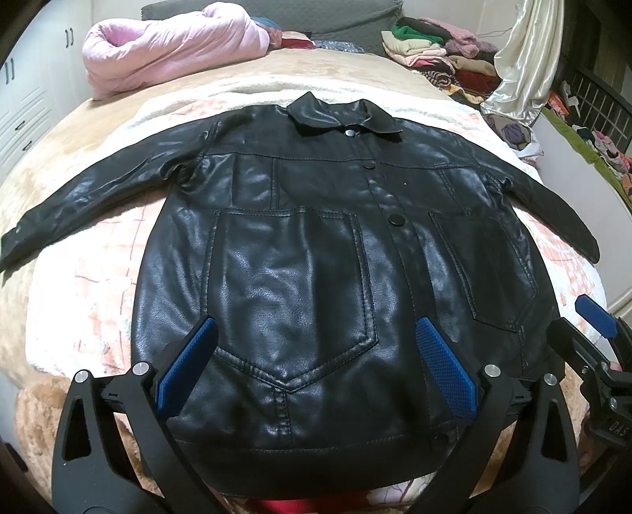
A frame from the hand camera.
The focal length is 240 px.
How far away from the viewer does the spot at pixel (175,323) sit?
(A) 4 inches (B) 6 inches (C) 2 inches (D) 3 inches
B
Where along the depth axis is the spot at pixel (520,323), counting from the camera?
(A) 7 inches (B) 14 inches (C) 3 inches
A
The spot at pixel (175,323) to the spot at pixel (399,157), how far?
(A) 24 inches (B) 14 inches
B
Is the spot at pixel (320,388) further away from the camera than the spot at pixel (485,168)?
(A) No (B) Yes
A
